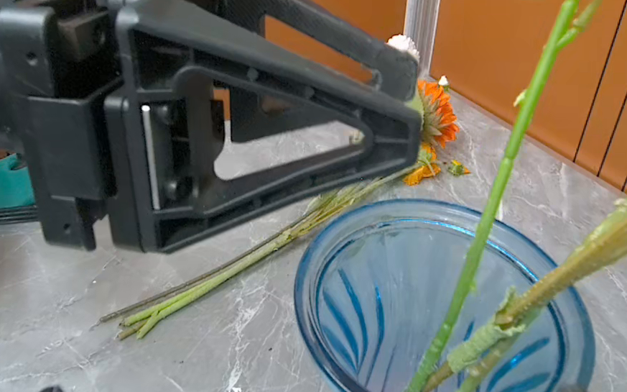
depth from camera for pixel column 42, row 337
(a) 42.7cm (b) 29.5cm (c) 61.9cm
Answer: (a) 42.7cm
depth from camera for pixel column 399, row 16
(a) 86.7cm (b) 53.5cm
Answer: (a) 86.7cm
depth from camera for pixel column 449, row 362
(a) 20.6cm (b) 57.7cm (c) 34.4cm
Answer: (a) 20.6cm
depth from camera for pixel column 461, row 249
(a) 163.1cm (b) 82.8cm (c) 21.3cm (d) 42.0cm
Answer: (c) 21.3cm
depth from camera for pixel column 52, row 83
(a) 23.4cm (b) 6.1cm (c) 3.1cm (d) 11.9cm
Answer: (d) 11.9cm
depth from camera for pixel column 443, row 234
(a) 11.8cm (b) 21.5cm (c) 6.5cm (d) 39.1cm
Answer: (b) 21.5cm
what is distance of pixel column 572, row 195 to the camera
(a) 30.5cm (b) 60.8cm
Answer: (b) 60.8cm
